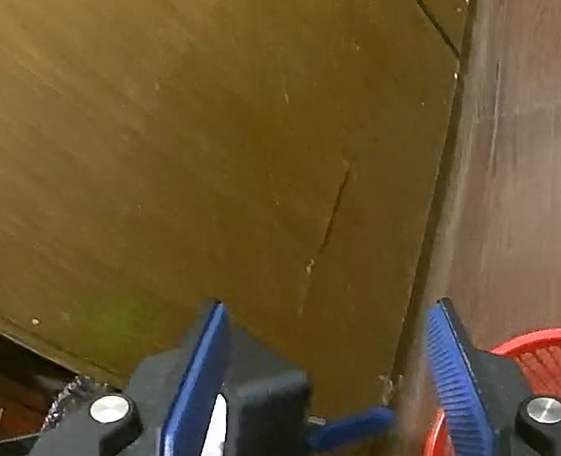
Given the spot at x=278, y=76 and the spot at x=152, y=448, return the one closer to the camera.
The spot at x=152, y=448.

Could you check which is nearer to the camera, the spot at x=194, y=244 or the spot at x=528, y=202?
The spot at x=194, y=244.

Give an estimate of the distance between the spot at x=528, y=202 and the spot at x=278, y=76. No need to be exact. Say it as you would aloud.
Four hundred four millimetres.

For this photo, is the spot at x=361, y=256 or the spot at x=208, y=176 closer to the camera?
The spot at x=208, y=176.

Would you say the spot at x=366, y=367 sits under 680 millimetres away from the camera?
Yes.

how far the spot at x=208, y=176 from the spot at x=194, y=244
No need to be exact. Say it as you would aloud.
Fifty-six millimetres.

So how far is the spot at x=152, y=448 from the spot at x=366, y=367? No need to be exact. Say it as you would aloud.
Four hundred ninety-one millimetres.

